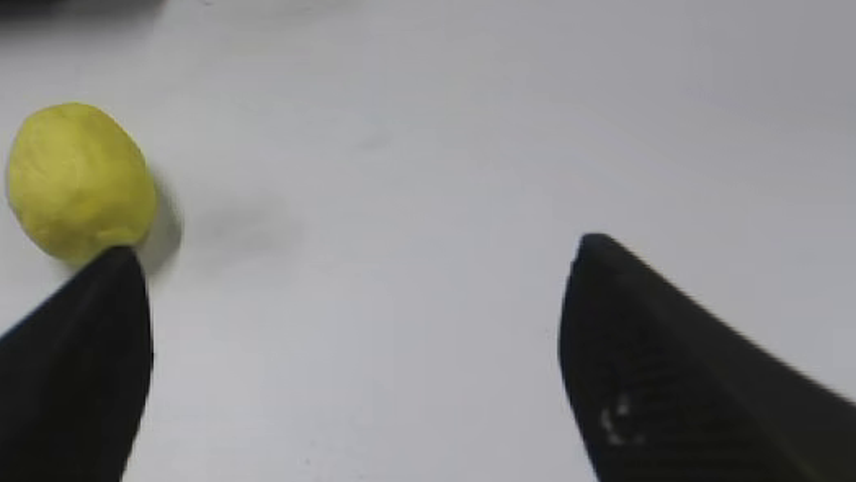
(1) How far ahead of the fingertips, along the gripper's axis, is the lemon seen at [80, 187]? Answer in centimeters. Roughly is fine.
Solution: roughly 20 cm
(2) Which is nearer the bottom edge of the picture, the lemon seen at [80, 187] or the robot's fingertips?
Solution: the robot's fingertips
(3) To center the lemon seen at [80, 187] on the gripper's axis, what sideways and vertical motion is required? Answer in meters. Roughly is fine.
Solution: 0.11 m to the left, then 0.08 m down
